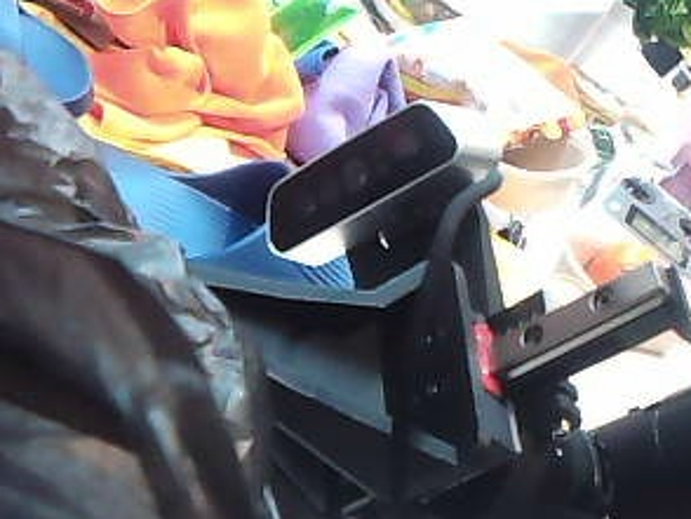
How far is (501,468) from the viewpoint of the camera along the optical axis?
0.261 metres

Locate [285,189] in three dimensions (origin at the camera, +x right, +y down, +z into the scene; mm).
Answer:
(-18, -22, 340)

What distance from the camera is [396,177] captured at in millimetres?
316

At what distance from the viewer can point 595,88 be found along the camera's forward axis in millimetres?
1395

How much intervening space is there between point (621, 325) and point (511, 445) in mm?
39

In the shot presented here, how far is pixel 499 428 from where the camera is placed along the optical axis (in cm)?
24.9

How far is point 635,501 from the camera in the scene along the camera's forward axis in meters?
0.297

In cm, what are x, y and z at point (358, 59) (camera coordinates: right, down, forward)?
(1.1, -16.2, 87.5)

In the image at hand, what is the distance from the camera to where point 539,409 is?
0.272 m

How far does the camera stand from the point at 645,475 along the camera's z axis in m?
0.297

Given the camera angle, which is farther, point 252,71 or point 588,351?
point 252,71

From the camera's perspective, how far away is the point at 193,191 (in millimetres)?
716

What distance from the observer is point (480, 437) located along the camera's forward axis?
24.1 centimetres

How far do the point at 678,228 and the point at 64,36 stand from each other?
69.9cm

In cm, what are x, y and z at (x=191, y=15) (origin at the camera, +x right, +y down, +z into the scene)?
(-10.5, -17.0, 77.2)

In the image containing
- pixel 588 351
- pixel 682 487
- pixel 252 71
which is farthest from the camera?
pixel 252 71

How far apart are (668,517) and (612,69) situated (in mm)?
1367

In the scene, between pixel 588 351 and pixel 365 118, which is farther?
pixel 365 118

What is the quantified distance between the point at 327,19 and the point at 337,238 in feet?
1.831

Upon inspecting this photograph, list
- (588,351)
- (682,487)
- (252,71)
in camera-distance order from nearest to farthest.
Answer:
(588,351), (682,487), (252,71)

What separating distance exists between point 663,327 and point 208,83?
1.937 feet

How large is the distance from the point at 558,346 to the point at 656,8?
121.2 cm
